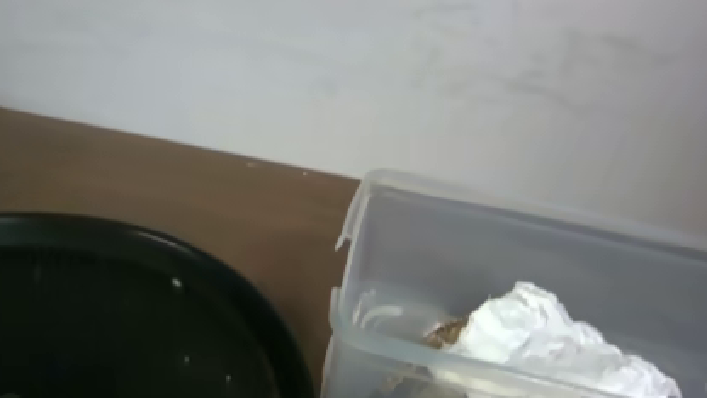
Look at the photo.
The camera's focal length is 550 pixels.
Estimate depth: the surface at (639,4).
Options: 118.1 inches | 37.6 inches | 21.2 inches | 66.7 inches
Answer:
21.2 inches
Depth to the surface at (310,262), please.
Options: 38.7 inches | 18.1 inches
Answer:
18.1 inches
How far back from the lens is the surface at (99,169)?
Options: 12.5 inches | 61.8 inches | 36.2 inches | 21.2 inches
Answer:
21.2 inches
